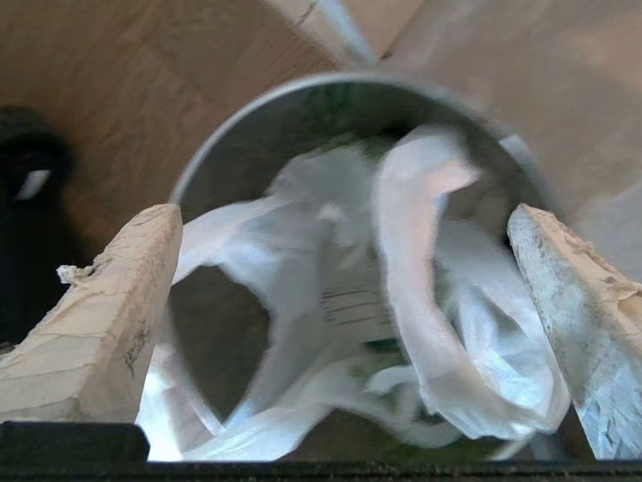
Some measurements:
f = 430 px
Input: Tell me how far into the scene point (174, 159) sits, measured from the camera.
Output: Point (174, 159) sits about 57.2 centimeters away.
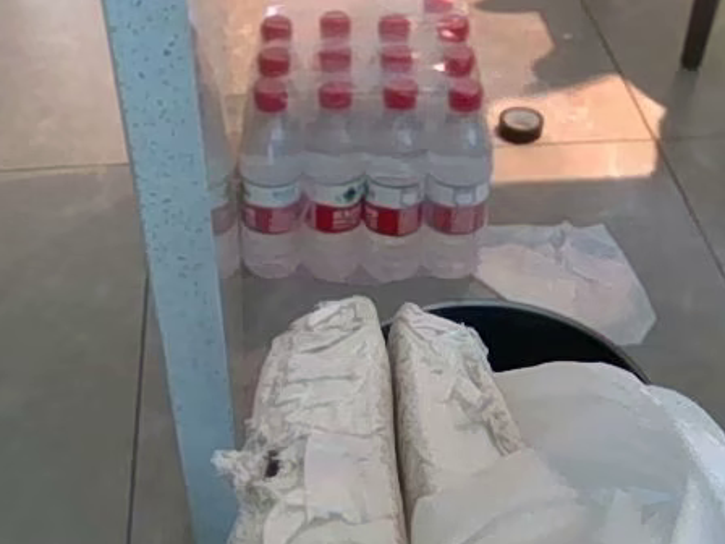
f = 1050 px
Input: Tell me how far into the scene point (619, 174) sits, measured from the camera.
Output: Point (619, 174) sits about 131.3 centimeters away.
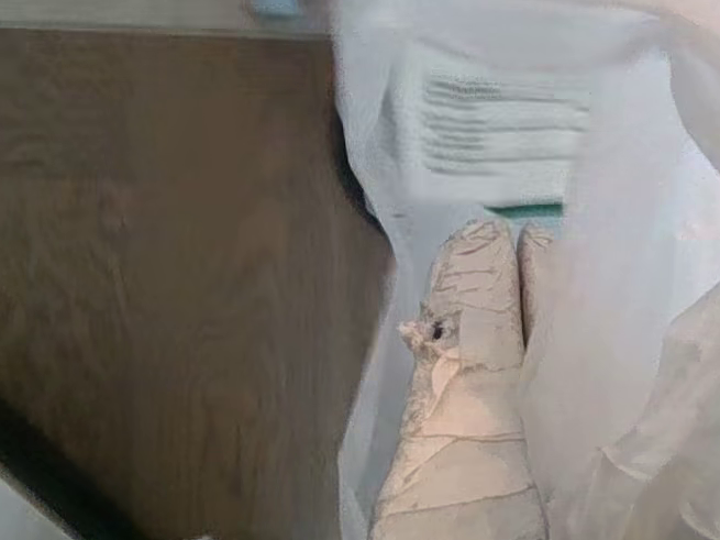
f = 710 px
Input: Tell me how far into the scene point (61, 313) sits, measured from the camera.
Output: Point (61, 313) sits about 64.7 centimeters away.
